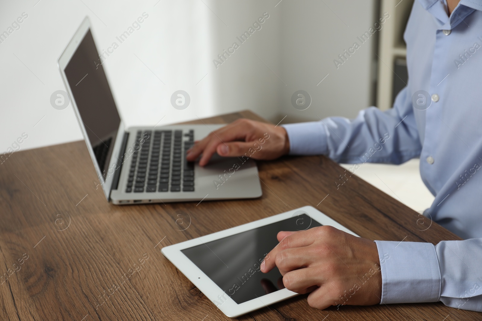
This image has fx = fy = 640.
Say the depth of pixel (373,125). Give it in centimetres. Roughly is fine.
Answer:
117
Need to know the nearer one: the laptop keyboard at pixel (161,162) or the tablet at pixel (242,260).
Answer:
tablet
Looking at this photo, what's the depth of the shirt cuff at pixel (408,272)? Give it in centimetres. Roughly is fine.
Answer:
79
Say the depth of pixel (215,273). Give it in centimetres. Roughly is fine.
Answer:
82
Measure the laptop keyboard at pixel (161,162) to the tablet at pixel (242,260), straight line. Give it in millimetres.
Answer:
296
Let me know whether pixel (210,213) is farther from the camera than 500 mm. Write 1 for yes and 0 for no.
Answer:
1
